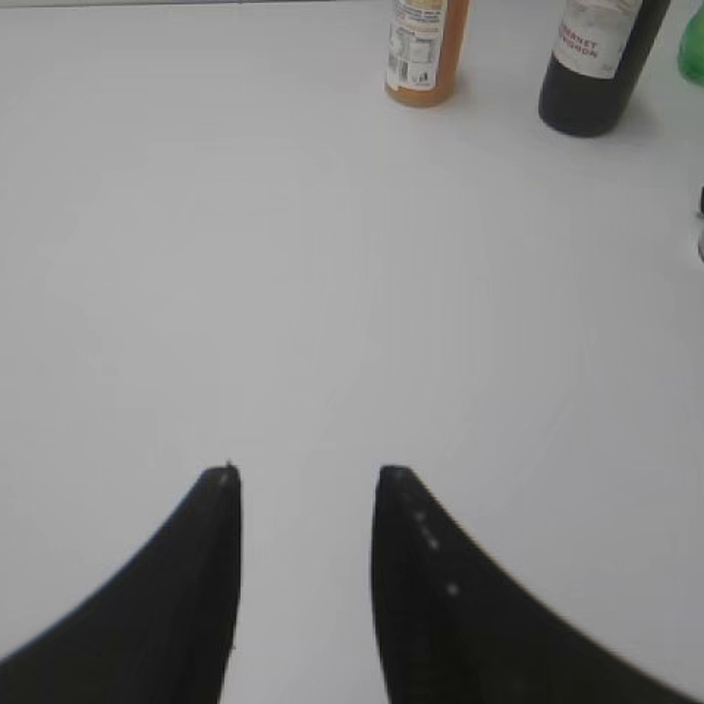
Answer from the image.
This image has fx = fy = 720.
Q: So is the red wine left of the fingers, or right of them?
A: Right
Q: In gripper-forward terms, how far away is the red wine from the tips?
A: 38.5 cm
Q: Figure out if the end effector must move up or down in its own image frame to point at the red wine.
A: Up
